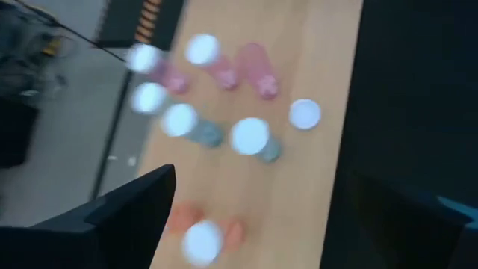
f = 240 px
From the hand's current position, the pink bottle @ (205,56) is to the left.
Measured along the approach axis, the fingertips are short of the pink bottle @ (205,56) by 11 centimeters.
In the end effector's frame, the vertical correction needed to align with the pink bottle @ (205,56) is 5 centimeters up.
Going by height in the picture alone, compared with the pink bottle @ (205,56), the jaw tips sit lower.
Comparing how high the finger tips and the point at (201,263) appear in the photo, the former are higher.
